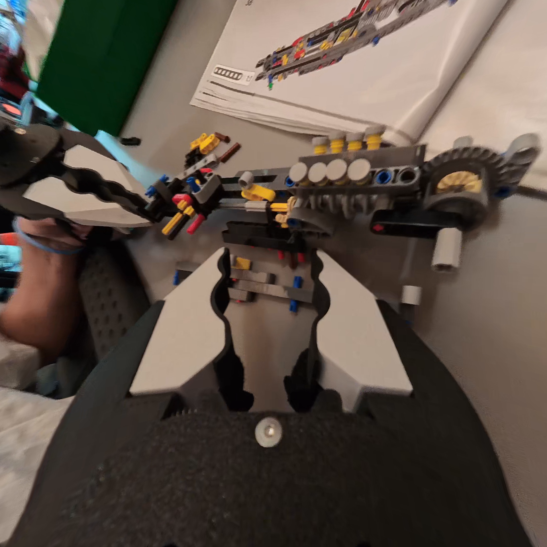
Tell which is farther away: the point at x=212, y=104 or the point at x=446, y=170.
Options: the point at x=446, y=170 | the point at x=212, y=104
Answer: the point at x=212, y=104
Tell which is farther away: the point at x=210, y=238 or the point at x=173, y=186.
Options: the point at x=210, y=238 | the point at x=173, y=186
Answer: the point at x=210, y=238
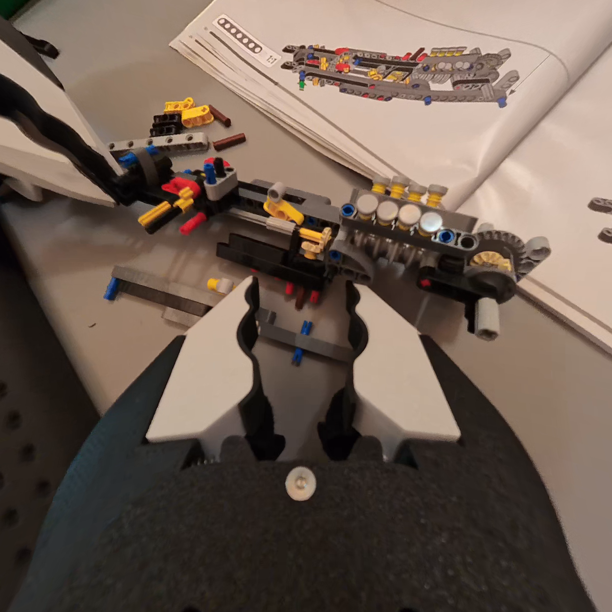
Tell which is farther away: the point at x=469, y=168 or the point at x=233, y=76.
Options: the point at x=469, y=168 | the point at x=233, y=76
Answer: the point at x=233, y=76
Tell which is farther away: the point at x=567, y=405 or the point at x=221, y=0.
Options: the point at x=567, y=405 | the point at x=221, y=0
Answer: the point at x=221, y=0
